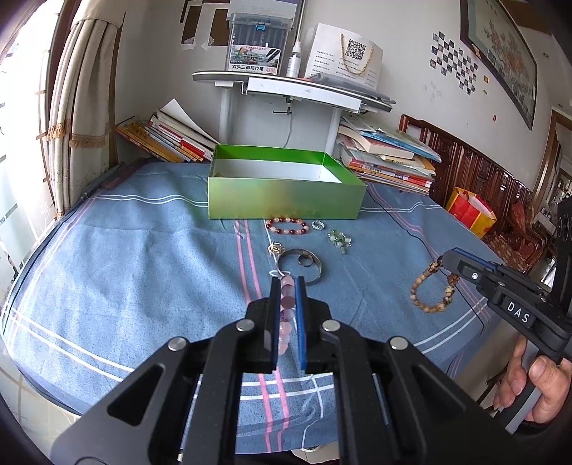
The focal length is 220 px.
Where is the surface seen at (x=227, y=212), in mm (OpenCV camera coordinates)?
(-92, -23, 339)

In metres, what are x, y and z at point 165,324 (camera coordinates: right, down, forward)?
(-0.119, 0.096, 0.178)

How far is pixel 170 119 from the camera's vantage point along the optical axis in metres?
0.440

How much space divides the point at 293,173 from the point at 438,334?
45.6 cm

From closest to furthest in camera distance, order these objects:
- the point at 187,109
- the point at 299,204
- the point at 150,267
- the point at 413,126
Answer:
1. the point at 150,267
2. the point at 299,204
3. the point at 187,109
4. the point at 413,126

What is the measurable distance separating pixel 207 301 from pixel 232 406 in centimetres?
19.4

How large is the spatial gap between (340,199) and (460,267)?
255 millimetres

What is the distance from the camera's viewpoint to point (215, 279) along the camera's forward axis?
0.776ft

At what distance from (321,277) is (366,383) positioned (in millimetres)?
232

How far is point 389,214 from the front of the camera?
18.19 inches

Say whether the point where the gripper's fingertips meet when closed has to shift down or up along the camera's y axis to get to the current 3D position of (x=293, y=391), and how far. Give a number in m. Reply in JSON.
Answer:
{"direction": "down", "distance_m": 0.104}

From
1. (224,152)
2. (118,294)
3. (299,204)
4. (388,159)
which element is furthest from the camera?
(388,159)

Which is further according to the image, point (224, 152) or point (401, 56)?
point (401, 56)

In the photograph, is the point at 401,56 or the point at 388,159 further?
the point at 401,56

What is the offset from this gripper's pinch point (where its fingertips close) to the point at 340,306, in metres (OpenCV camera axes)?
(0.063, 0.057, 0.106)

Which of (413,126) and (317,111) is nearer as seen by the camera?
(317,111)

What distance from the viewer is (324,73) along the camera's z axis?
412mm

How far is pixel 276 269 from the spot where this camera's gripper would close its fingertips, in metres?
0.143

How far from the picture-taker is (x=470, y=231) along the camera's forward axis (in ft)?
1.564

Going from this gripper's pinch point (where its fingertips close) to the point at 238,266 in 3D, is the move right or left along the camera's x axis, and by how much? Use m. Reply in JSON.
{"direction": "left", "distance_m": 0.059}

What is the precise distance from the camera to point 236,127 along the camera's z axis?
64.7 centimetres

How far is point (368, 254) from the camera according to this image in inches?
12.91

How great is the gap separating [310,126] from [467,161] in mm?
1008

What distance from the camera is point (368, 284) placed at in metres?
0.271

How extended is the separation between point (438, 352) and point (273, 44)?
675mm

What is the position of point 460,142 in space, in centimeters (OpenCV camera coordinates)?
(94.0, -45.7, 84.2)

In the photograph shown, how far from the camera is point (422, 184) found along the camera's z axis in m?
0.607
